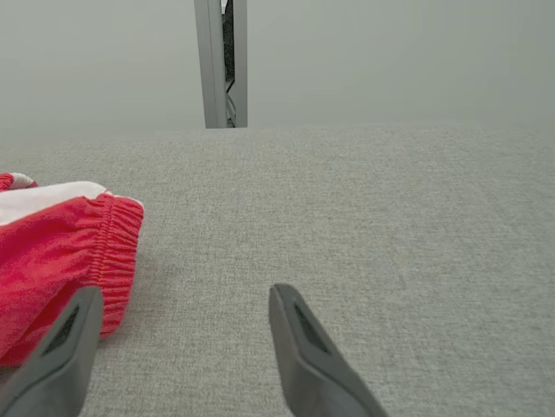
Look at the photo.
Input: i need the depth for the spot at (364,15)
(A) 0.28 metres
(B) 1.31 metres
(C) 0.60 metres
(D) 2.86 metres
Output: (C)
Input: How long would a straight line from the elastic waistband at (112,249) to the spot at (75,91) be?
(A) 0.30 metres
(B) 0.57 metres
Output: (B)
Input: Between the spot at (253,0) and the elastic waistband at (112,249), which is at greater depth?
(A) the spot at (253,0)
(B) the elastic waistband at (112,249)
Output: (A)
